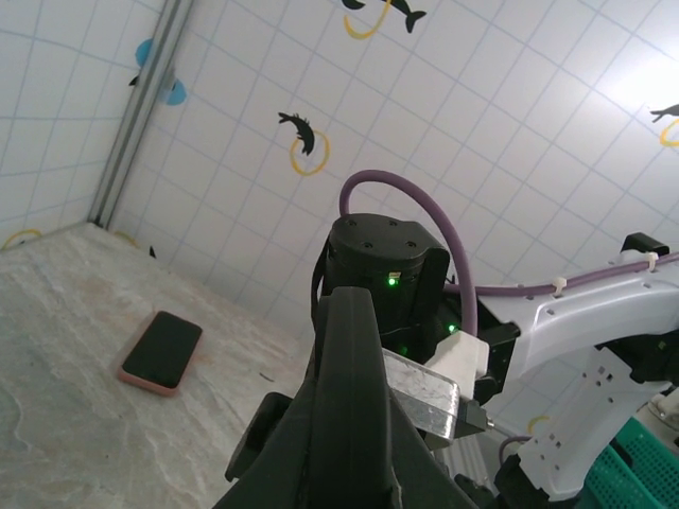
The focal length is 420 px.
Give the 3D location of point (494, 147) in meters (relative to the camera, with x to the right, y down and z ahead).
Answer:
(0.268, -0.186, 0.710)

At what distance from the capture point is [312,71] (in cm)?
69.1

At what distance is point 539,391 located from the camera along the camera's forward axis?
837mm

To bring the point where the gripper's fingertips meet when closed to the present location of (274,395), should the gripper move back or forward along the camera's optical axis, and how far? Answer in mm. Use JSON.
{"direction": "forward", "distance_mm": 104}

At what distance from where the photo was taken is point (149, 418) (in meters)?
0.464

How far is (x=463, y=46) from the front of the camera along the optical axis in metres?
0.664

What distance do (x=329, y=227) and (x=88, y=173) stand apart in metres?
0.424

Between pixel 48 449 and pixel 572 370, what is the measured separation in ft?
2.791

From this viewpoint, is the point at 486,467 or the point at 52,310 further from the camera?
the point at 486,467

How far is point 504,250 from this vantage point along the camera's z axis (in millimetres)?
765

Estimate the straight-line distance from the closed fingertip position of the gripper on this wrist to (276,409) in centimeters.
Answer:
10.9

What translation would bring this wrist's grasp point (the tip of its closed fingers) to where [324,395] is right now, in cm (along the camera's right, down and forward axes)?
(-0.4, -1.0, -2.6)

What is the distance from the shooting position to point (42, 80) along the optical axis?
506 millimetres

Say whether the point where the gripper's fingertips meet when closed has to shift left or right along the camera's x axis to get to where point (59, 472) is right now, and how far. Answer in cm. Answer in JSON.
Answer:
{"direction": "left", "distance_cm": 25.3}

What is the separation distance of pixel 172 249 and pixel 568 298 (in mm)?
701

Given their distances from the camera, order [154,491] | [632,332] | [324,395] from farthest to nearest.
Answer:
[154,491] → [632,332] → [324,395]

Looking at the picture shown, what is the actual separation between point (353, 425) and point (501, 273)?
0.775 meters

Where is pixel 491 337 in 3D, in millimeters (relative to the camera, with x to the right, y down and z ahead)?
(105, 56, 285)

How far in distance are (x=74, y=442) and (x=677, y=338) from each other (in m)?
0.572

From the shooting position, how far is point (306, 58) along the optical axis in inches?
26.98

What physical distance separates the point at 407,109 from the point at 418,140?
0.054m

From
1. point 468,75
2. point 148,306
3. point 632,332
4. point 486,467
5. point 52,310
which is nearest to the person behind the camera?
point 632,332

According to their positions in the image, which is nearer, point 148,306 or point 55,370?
point 55,370

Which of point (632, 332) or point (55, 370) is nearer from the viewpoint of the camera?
point (632, 332)

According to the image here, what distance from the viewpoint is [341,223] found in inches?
9.89

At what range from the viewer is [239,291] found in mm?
825

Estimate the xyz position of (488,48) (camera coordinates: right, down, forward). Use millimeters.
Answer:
(241, -334, 662)
